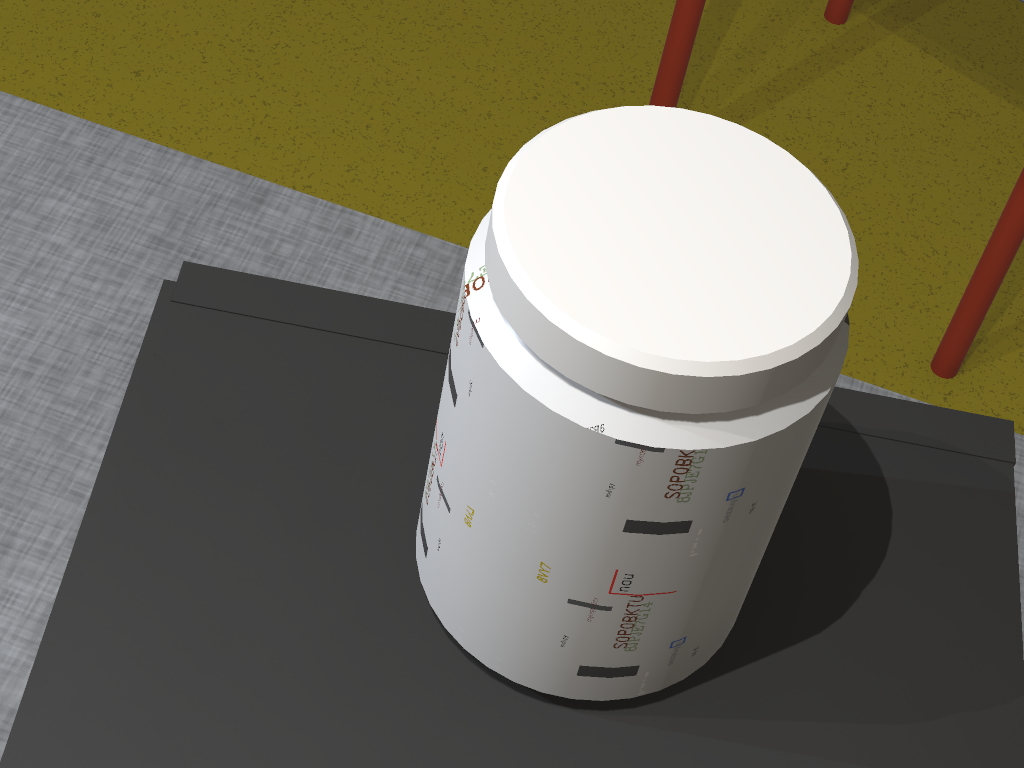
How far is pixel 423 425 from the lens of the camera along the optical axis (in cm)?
49.6

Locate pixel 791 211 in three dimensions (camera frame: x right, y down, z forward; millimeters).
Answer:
(56, -35, 391)

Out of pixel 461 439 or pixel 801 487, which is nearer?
pixel 461 439

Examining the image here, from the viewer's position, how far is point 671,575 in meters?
0.41

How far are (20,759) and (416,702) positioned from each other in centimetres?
8.8

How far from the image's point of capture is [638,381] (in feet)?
1.20

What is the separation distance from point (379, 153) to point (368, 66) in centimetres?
13.5

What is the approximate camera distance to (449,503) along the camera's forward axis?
1.395 ft

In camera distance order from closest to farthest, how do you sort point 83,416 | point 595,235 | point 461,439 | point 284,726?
point 595,235
point 461,439
point 284,726
point 83,416

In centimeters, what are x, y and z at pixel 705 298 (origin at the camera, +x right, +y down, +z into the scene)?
(3.7, -1.6, 37.2)

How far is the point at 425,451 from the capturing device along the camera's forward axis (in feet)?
1.61

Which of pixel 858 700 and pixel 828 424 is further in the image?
pixel 828 424

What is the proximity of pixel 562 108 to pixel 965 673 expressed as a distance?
1694 millimetres

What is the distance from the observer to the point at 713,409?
37.0 cm

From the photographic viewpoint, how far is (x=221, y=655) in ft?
1.46

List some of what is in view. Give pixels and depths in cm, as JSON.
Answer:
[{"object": "jar", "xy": [629, 396], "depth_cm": 36.8}]

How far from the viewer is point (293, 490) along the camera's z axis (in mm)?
478

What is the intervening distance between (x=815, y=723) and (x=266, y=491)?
5.61 inches
